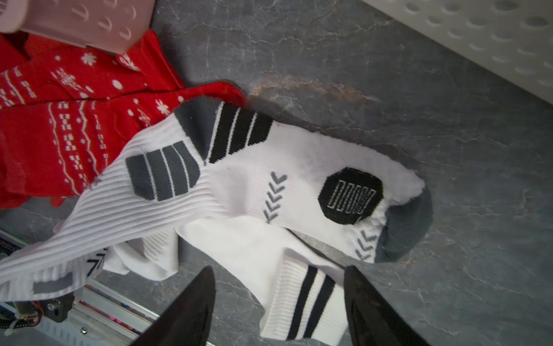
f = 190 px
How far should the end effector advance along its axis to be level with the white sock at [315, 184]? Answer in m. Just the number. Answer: 0.070
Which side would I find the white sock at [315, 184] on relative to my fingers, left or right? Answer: right
